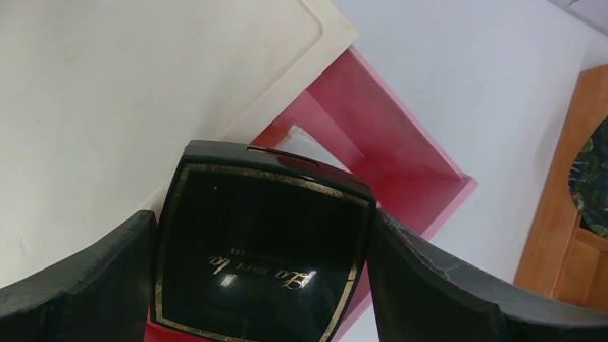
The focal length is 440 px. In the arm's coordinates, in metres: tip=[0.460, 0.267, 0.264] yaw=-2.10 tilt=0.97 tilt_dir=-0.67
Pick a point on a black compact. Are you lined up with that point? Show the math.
Black compact: at (259, 263)
Where the gripper would land, going straight down: (261, 217)
Offset right in the image: about -0.004 m
Offset up in the image: about -0.014 m
Image right, in the arm's axes = (cos(yaw), sin(yaw)) = (cos(-2.10), sin(-2.10)) = (-0.505, -0.863)
Image up, in the arm's axes = (-sin(yaw), cos(yaw)) = (0.863, -0.505)
Move = offset right * image right + offset up * image up = -0.004 * (-0.505, -0.863) + (-0.014) * (0.863, -0.505) = (-0.010, 0.011) m
Goal = tip + move = (0.460, 0.267) + (-0.010, 0.011) = (0.450, 0.278) m
Length of the move = sqrt((-0.010)^2 + 0.011^2) = 0.015 m
Lined up (within 0.02 m)? 0.015 < 0.02, so yes
